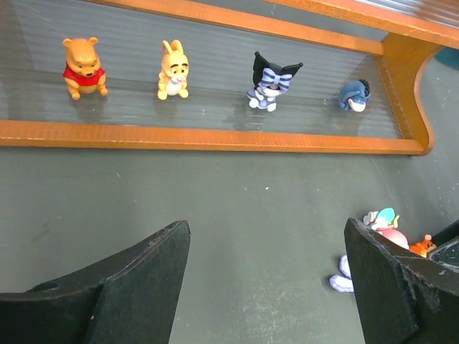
I want to know the distance between the gripper fingertips and the orange toy at x=83, y=75. Tell me briefly.
The orange toy at x=83, y=75 is 8.2 inches away.
What is the lateral distance, with direction, from the gripper tips to the bunny at x=175, y=68? Tell me briefly.
Best guess: 3.2 inches left.
Quick check: fingertips to the bunny at x=175, y=68, along the approach axis, how far? Tell me briefly.
Estimated 6.9 inches.
